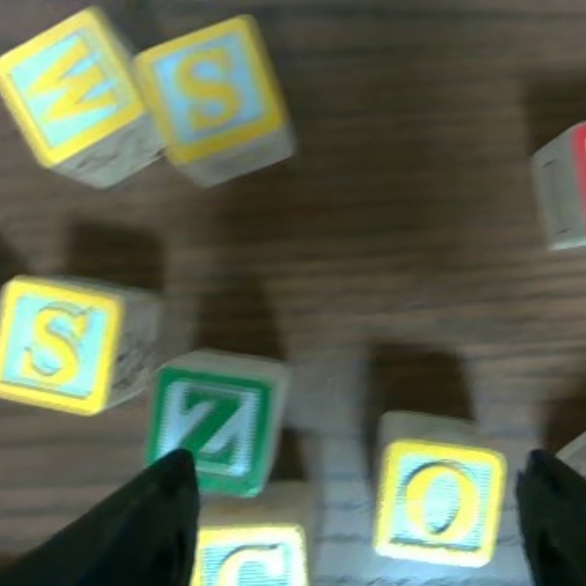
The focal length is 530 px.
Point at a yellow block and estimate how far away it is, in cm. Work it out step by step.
Location: (441, 485)
Edges: (380, 495), (498, 511)
Size in the image = √((498 − 380)² + (511 − 495)²) = 119 px
True size ≈ 3.0 cm
Depth = focal length × true size / size in the image = 530 × 3.0 / 119 = 13.4 cm
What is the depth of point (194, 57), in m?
0.131
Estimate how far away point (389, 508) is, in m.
0.132
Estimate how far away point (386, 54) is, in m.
0.162
